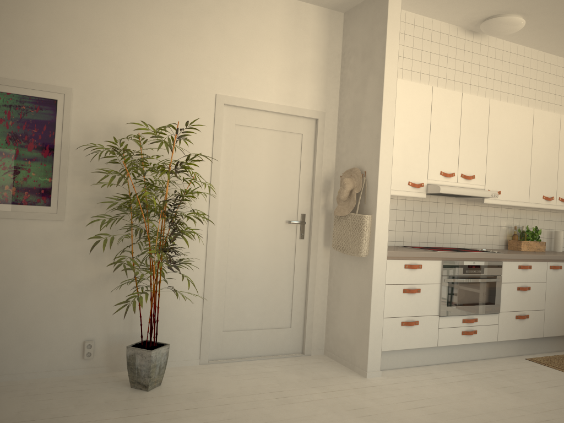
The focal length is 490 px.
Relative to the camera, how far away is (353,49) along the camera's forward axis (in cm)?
399

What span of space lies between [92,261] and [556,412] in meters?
3.19

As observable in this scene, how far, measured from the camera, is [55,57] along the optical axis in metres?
3.19

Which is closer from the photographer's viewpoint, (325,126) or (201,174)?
(201,174)

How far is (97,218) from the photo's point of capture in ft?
10.9

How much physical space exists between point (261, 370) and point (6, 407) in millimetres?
1647

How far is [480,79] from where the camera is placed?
4.42 meters

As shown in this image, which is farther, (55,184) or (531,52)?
(531,52)

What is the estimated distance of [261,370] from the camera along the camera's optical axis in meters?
3.61

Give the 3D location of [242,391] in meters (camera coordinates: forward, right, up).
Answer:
(3.17, -0.26, -1.19)

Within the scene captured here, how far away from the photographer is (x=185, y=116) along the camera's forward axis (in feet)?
11.7

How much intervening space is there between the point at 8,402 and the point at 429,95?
3.74 m

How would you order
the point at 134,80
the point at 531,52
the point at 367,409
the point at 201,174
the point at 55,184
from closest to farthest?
1. the point at 367,409
2. the point at 55,184
3. the point at 134,80
4. the point at 201,174
5. the point at 531,52

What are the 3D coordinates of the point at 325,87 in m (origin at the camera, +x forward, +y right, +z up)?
(4.09, 0.37, 1.01)

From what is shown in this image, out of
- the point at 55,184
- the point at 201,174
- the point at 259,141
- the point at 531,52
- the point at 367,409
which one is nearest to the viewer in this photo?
the point at 367,409

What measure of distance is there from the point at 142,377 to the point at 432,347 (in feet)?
7.53

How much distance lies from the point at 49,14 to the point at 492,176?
12.5ft

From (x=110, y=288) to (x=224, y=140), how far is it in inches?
53.3

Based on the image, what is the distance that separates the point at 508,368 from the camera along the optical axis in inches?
159

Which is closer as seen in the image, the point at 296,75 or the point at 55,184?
the point at 55,184

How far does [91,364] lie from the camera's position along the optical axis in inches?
131

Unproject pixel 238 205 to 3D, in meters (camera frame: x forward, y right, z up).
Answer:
(3.80, -0.34, 0.02)

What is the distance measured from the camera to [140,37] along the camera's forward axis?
3.42 meters
